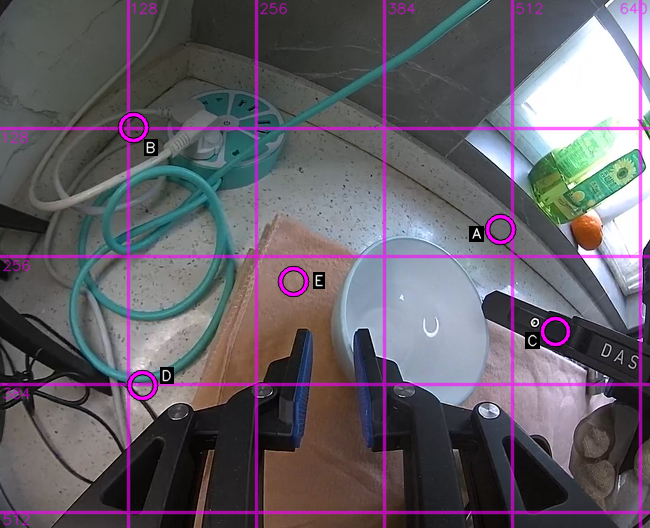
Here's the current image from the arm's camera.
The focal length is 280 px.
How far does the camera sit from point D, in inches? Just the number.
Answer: 6.1
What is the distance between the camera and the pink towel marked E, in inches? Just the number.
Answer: 7.3
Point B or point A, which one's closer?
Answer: point B
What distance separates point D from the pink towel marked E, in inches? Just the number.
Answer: 5.4
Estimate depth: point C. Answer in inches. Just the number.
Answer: 3.9
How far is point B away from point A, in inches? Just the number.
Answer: 19.0
